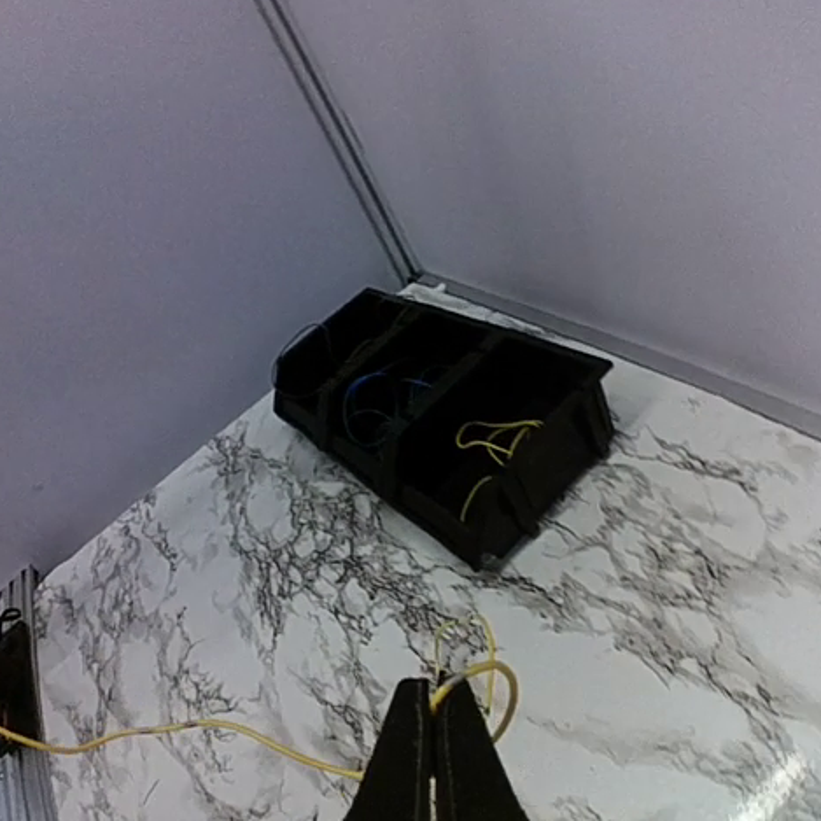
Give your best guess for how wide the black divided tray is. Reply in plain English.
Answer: 17.8cm wide.
